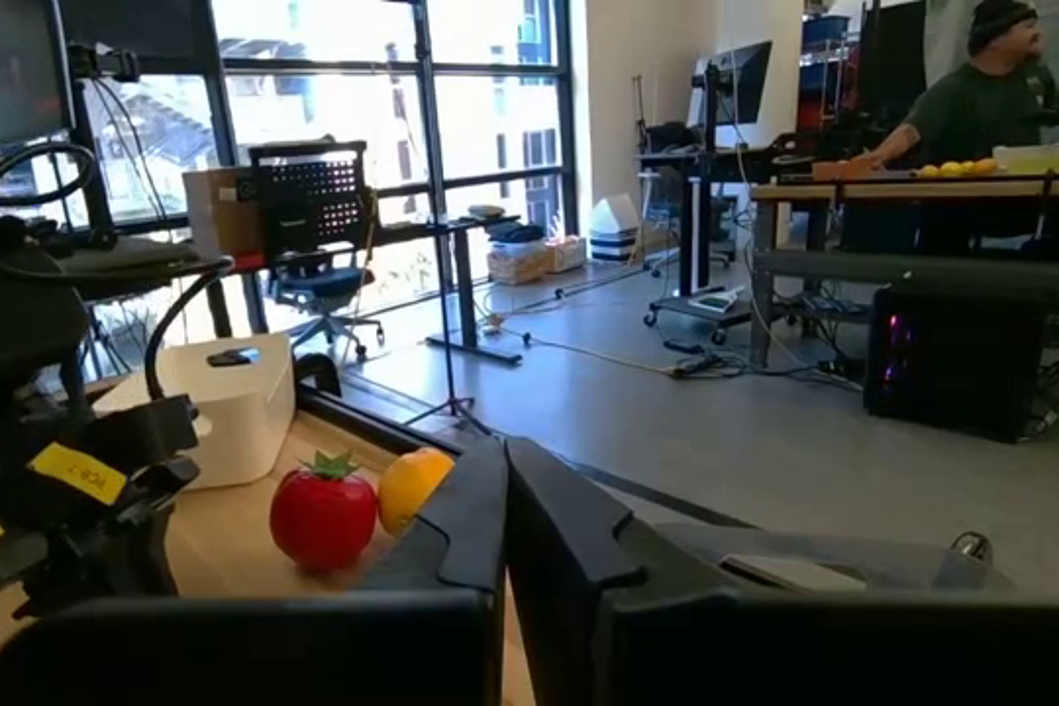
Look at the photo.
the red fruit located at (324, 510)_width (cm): 6.6
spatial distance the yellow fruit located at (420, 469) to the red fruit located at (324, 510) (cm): 6.9
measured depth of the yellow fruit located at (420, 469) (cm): 41.9
